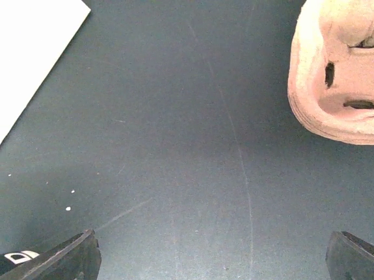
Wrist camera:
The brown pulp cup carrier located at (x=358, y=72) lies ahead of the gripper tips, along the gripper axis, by 12.9cm.
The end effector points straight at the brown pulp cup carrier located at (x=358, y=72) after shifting 11.0cm right and 4.6cm up.
